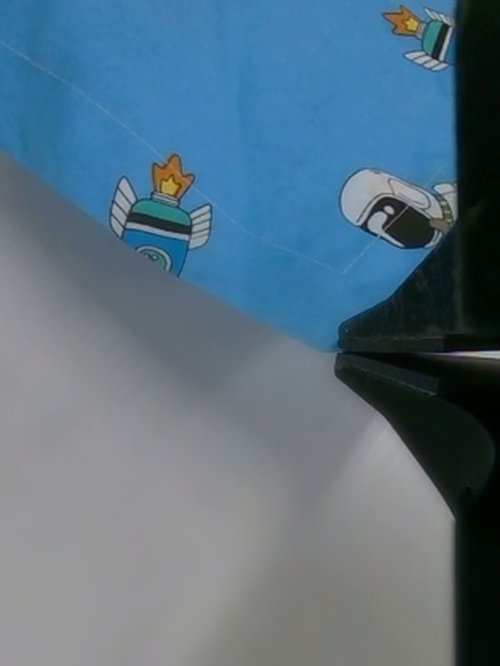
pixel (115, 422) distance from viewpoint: 21 cm.
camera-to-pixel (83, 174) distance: 19 cm.
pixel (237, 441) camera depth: 21 cm.
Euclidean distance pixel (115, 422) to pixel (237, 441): 4 cm.
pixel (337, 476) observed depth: 21 cm.
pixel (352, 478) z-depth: 21 cm.
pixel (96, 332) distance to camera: 22 cm.
